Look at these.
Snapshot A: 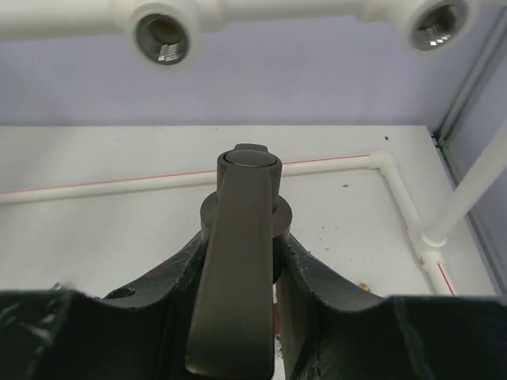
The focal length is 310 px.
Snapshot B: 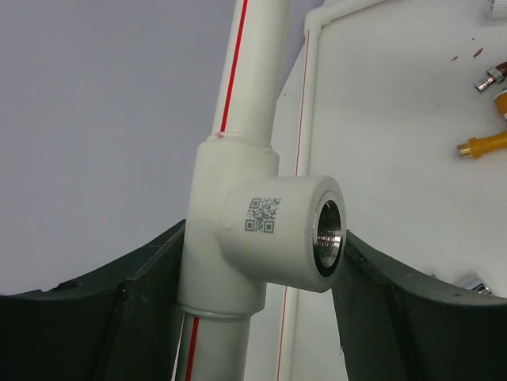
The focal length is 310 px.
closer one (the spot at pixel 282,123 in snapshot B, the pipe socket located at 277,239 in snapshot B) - the pipe socket located at 277,239 in snapshot B
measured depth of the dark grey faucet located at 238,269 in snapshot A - 87 mm
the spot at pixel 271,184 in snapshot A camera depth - 125 mm
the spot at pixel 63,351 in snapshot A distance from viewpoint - 31 mm
